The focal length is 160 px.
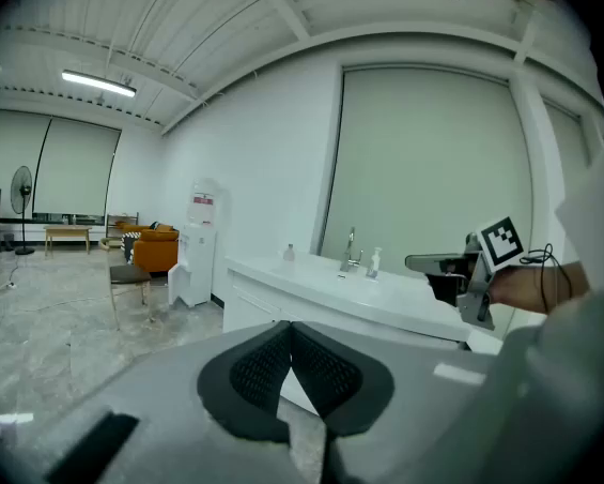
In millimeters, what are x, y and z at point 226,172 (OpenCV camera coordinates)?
(-806, -749, 1550)

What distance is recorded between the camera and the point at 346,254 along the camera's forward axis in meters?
0.923

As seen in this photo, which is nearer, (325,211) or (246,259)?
(246,259)

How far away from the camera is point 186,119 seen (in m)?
2.319

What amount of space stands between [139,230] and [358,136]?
370.9cm

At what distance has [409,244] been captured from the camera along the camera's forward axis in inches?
38.06

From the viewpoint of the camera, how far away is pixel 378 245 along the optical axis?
3.458ft

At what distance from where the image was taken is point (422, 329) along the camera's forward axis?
407 mm

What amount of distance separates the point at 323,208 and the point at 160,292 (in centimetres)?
199.8

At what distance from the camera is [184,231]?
4.503ft

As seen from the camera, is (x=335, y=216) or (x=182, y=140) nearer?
(x=335, y=216)

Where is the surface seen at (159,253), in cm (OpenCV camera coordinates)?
(-178.4, 13.9, 160.3)

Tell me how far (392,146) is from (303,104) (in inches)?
32.24

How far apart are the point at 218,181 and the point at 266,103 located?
98.6 centimetres

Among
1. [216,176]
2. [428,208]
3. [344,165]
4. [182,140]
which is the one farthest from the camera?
[182,140]

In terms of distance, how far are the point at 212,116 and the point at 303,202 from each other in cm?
218.7

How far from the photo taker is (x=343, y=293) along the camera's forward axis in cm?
55.8

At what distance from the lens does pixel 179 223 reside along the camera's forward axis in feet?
6.782

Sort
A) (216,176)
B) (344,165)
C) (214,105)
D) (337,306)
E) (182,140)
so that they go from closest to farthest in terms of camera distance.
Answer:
(337,306) < (344,165) < (216,176) < (214,105) < (182,140)

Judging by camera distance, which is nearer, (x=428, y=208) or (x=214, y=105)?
(x=428, y=208)

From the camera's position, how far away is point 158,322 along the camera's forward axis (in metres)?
1.013

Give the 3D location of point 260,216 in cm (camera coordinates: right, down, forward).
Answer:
(-34.4, -21.0, 129.9)

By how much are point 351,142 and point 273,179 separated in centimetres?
69.0
